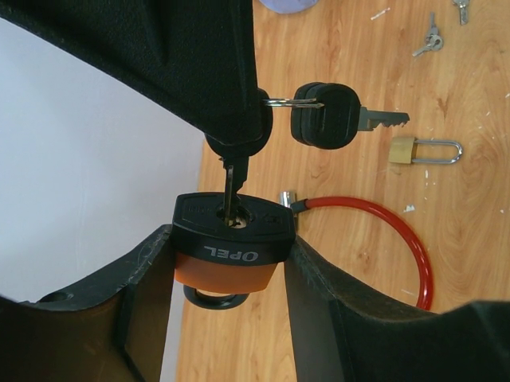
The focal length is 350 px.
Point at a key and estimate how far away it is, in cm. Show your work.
Position in the image: (327, 126)
Edge pixels: (342, 147), (355, 93)
Size in pixels = √((355 - 342)² + (147 - 93)²) = 56 px
Actual size ≈ 1.8 cm
Depth = focal length × actual size / size in pixels = 350 × 1.8 / 56 = 11.2 cm
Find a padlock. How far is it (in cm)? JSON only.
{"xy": [228, 256], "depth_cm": 12.3}
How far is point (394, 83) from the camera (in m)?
0.414
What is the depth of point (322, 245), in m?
0.479
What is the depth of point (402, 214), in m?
0.391
